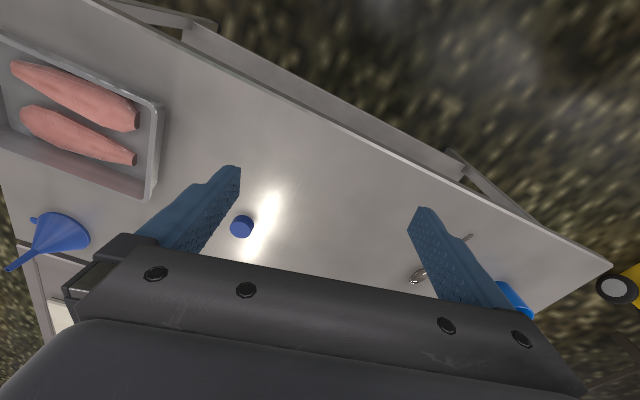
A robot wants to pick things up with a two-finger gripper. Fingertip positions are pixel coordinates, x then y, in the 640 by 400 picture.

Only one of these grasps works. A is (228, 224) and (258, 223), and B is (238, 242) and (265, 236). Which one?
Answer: A

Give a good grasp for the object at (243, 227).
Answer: [[228, 217], [256, 230]]

